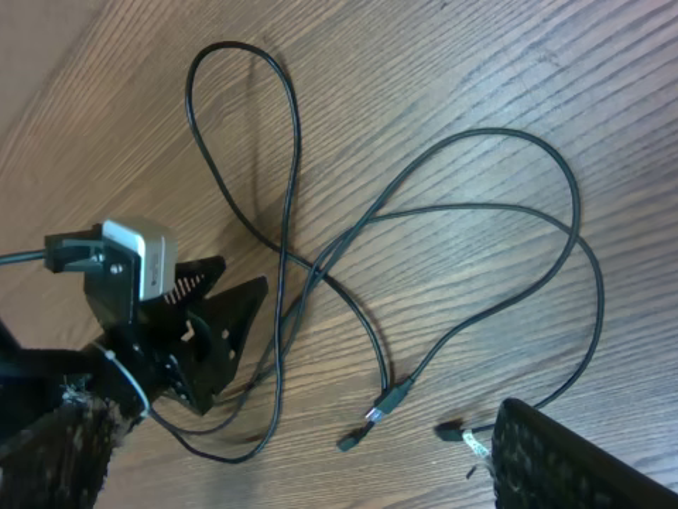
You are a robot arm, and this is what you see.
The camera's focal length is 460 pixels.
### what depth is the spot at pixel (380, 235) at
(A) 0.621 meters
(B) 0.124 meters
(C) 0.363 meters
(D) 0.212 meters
(C)

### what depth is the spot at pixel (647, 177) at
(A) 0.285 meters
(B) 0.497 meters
(A)

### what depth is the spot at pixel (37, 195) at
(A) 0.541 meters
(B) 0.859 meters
(A)

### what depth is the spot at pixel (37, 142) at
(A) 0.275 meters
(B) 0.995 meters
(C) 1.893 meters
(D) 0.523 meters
(D)

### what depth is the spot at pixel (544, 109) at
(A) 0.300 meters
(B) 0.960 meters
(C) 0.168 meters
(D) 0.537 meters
(A)

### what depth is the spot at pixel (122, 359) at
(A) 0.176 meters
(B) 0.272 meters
(B)

